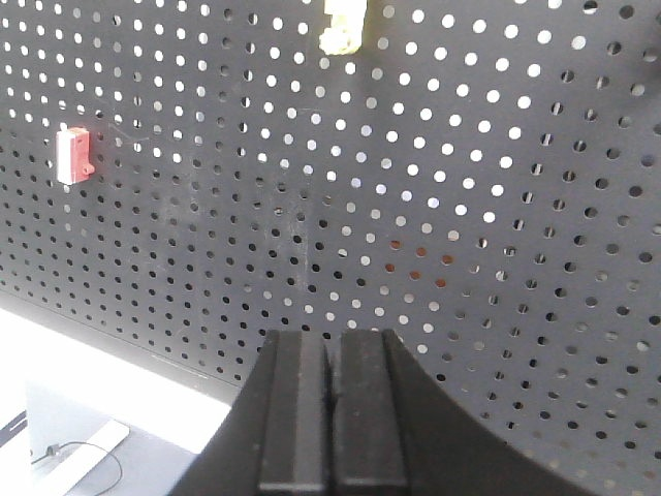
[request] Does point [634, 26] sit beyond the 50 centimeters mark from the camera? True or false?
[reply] False.
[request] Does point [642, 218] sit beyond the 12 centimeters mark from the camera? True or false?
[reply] True.
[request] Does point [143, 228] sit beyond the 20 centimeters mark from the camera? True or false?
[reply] True.
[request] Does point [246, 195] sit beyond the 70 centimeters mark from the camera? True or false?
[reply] False.
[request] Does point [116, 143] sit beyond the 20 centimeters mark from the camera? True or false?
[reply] True.
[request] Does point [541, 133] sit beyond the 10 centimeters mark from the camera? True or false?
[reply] True.
